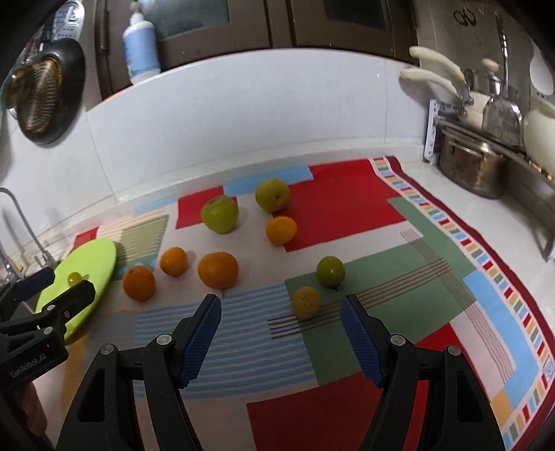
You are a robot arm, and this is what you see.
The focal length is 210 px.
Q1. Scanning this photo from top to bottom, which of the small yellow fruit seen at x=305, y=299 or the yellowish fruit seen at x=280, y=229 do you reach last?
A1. The small yellow fruit.

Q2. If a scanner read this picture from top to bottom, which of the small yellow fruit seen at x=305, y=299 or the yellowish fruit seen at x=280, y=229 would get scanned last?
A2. The small yellow fruit.

